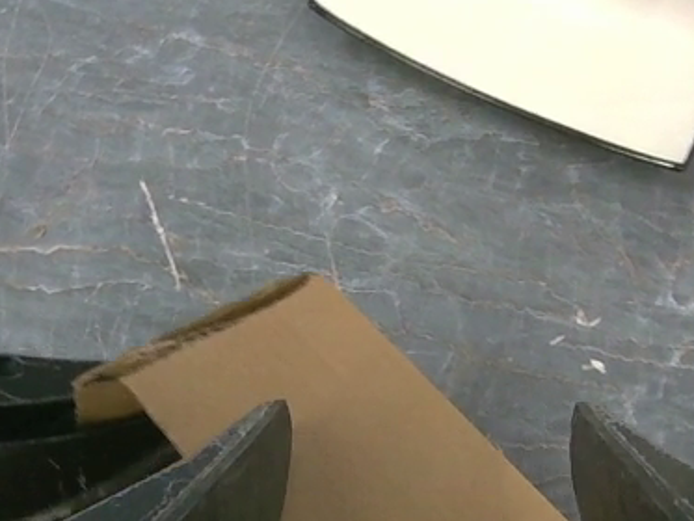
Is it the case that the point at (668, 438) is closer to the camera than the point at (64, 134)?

yes

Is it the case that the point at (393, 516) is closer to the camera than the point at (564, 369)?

yes

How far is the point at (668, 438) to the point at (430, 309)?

I'd say 5.1 in.

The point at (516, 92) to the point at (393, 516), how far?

My estimate is 10.8 in.

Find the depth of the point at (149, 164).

Depth: 16.0 in.

